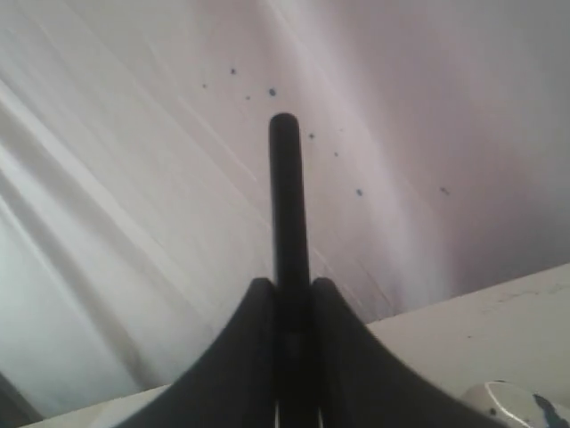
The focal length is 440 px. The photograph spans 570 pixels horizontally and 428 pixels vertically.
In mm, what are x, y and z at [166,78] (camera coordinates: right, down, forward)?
(-177, -175, 666)

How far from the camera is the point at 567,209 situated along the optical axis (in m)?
0.49

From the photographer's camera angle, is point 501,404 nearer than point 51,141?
Yes

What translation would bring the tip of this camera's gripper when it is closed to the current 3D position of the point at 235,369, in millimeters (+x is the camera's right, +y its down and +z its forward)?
(-10, -4, -44)

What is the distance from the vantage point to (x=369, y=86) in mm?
528

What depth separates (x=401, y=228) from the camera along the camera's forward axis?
600 millimetres

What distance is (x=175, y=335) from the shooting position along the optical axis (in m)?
1.00

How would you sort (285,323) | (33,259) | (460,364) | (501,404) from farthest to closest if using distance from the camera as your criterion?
(33,259) → (460,364) → (501,404) → (285,323)

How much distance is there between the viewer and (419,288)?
0.63 meters

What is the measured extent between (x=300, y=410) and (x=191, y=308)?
34.35 inches

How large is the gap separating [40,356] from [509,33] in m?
1.56

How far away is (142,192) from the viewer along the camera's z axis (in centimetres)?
81.6

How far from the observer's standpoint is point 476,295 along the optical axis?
0.51 m

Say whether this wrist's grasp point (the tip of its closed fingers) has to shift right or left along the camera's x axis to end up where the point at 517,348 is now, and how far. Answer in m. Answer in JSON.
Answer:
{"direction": "right", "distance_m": 0.211}

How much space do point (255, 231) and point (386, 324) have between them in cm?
26.1

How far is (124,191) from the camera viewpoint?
2.748ft

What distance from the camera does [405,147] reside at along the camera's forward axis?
54.3cm

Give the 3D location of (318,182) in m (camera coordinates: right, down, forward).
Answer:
(0.049, -0.017, 0.629)

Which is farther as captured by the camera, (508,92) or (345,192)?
(345,192)

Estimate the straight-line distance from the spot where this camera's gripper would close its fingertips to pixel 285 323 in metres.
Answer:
0.02

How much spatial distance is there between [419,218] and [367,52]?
0.737 feet

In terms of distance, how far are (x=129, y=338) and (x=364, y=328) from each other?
1139 mm

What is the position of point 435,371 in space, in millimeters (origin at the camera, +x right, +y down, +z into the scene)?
(153, 179, 448)

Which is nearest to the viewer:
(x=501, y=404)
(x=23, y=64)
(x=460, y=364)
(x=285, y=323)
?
(x=285, y=323)

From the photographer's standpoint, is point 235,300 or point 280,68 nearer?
point 280,68

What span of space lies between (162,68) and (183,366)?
718 mm

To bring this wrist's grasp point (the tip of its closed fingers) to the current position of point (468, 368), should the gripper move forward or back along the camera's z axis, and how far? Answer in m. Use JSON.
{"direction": "forward", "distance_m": 0.301}
